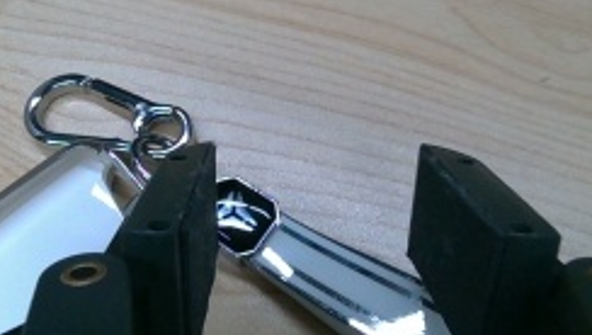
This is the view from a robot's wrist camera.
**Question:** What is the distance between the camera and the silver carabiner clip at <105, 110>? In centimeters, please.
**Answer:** Estimated at 14.0 centimeters.

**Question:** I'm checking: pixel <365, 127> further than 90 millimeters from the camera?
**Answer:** yes

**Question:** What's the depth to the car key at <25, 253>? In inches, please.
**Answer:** It's about 4.4 inches away.

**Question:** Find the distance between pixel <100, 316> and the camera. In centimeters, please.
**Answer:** 6.0 centimeters from the camera.

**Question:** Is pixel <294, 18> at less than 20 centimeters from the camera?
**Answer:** yes

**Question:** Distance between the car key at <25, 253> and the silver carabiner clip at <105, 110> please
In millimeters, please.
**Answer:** Just about 45 millimeters.

